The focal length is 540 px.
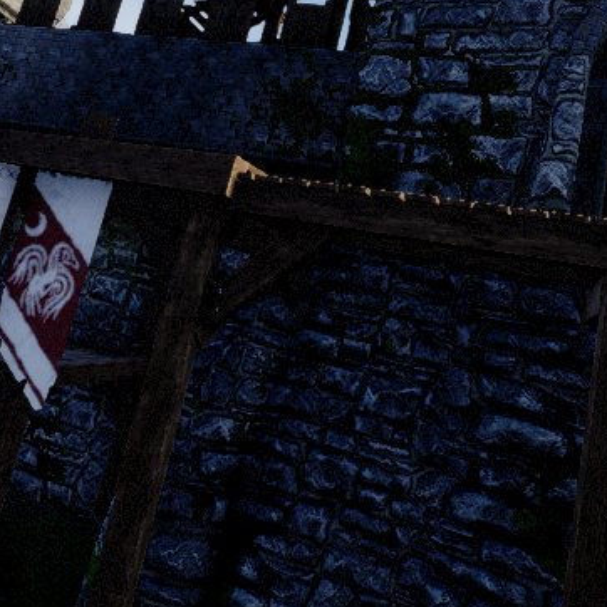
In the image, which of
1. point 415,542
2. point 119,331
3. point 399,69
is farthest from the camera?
point 119,331

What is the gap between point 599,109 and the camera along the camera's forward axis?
7.33 meters

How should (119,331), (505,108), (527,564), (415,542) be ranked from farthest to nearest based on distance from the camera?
(119,331) > (505,108) > (415,542) > (527,564)

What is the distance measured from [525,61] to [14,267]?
24.1ft

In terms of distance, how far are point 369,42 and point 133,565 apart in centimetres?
757

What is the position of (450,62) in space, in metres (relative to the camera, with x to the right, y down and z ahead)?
(2.24, -3.66, 7.52)

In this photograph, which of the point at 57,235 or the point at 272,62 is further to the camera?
the point at 272,62

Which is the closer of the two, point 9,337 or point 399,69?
point 9,337

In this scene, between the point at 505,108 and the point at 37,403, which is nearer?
the point at 37,403

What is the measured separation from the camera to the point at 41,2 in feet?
48.1

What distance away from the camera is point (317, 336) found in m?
7.45

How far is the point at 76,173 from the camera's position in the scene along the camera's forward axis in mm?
6312

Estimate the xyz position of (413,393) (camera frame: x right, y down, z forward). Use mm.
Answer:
(1403, 1080, 6890)

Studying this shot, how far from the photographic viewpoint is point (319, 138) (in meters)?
10.6

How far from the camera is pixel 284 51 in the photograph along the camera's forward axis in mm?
10971

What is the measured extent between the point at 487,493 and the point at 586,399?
1.55 m

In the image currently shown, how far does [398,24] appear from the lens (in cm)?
791

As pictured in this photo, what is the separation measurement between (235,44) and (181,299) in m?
8.10

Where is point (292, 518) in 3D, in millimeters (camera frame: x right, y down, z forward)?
(-80, 2497, 6986)

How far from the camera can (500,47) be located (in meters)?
7.22

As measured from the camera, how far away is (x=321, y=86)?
10638 mm

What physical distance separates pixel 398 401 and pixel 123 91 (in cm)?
973

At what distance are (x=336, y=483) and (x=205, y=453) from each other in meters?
1.67
